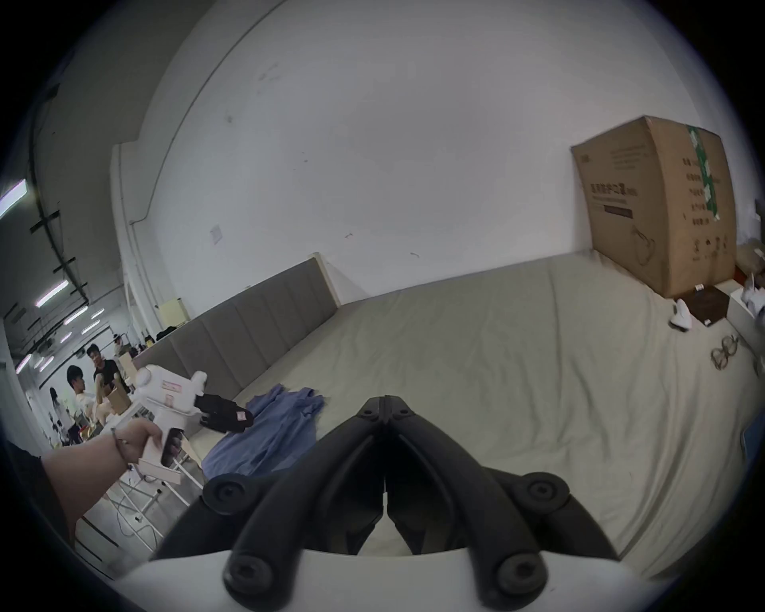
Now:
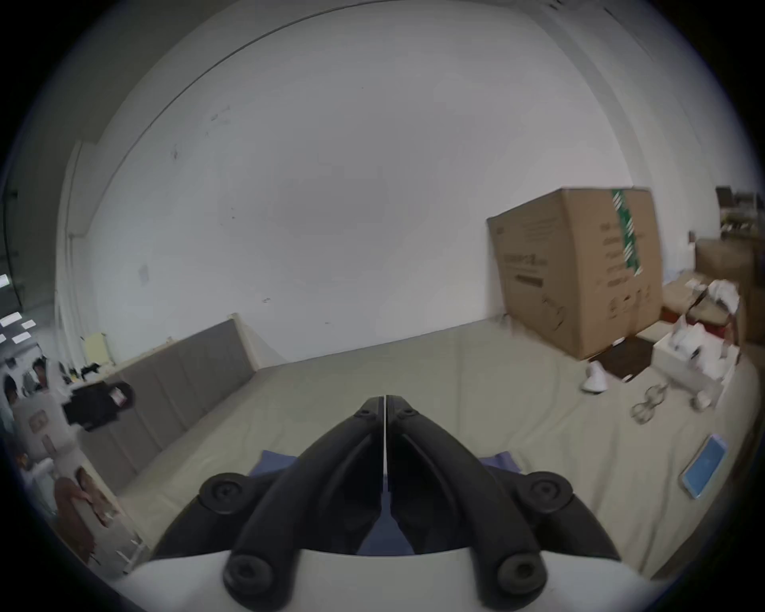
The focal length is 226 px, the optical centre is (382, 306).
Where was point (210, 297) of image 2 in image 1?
[289, 241]
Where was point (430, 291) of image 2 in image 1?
[518, 219]
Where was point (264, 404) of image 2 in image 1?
[353, 334]
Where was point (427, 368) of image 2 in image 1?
[521, 294]
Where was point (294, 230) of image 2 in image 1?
[371, 163]
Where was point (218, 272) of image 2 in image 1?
[294, 215]
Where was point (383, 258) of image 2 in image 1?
[467, 185]
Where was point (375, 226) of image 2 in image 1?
[456, 153]
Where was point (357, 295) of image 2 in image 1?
[443, 224]
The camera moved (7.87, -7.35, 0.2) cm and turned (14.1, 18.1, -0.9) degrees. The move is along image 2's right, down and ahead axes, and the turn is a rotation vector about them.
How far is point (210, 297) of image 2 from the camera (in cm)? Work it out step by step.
Match in image 1: (289, 241)
Lens distortion: too large to triangulate
Depth: about 121.2 cm
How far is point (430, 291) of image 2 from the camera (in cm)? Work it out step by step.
Match in image 1: (518, 219)
Lens distortion: too large to triangulate
Depth: about 110.0 cm
